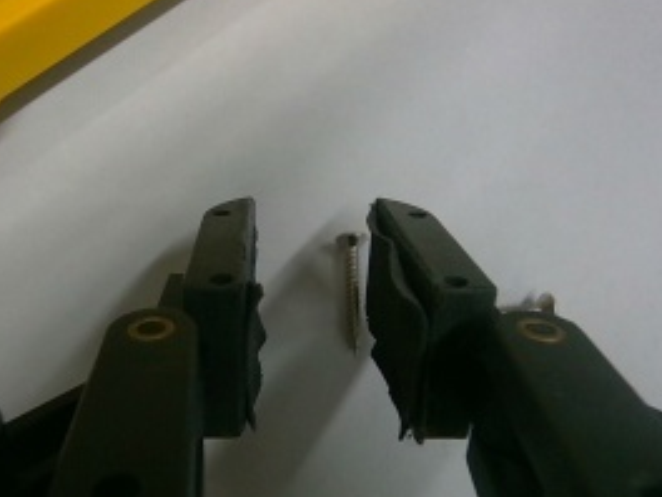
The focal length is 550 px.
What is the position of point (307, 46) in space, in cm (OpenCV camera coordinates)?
(-0.6, -5.1, 14.1)

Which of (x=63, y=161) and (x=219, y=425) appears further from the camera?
(x=63, y=161)

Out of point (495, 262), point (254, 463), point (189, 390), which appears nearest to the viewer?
point (189, 390)

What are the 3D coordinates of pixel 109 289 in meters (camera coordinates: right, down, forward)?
(-0.046, 0.008, 0.107)

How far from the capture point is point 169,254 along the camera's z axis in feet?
0.370

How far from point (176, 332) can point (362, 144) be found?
7.7 cm

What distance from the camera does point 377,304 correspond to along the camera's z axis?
93 mm

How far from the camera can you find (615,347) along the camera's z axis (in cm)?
12.3

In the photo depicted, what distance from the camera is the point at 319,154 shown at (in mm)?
129

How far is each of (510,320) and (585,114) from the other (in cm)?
9.2

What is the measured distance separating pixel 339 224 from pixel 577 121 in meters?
0.071

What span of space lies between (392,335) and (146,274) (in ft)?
0.175

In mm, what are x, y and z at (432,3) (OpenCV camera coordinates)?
(27, -67, 154)

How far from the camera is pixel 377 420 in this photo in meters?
0.107

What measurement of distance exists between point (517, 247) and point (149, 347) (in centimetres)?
9.1

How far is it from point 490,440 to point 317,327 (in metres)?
0.046

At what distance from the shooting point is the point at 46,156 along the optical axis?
0.380ft

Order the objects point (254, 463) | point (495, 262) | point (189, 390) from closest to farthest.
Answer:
point (189, 390), point (254, 463), point (495, 262)

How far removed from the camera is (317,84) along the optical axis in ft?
0.449

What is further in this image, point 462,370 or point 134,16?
point 134,16

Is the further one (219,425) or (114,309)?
(114,309)

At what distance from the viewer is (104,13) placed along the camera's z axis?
11.4 centimetres

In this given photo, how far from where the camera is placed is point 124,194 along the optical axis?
116mm
